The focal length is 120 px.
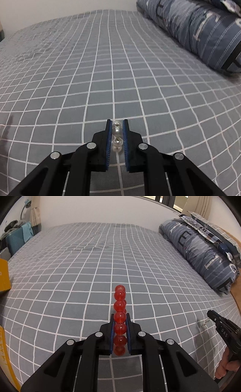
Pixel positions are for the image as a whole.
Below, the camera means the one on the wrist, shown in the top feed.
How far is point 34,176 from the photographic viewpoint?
0.127 feet

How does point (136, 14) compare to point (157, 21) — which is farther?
point (136, 14)

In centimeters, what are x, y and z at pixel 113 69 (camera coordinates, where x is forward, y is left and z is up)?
(29.4, 1.8, 7.2)

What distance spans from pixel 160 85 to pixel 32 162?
28.8cm

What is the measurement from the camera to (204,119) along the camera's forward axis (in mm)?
177

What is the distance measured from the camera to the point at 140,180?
0.408 feet

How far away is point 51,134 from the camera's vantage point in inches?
6.35

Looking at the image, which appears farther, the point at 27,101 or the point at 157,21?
the point at 157,21

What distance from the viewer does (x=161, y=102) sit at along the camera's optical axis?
21.3 cm

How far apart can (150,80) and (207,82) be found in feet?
0.58

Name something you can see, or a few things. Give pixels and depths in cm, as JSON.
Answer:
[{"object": "rolled blue striped quilt", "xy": [201, 32], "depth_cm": 29.2}]

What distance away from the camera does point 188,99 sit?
0.701ft

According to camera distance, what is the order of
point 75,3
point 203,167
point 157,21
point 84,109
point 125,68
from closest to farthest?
point 203,167
point 84,109
point 125,68
point 157,21
point 75,3

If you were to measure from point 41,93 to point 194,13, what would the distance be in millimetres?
573

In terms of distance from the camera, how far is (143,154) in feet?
0.22

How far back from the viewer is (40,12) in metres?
0.64

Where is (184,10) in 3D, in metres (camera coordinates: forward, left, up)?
(0.338, -0.274, 0.370)

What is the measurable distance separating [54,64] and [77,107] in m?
0.22
